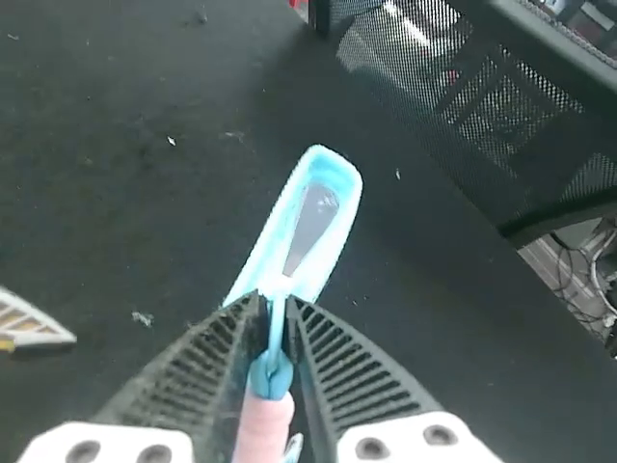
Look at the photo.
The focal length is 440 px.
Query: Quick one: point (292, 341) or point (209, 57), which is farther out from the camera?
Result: point (209, 57)
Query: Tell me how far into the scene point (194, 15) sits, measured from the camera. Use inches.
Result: 20.5 inches
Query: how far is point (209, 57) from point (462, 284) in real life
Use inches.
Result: 14.4 inches
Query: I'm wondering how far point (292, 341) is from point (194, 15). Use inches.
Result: 19.9 inches
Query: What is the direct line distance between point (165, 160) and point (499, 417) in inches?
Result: 14.9 inches
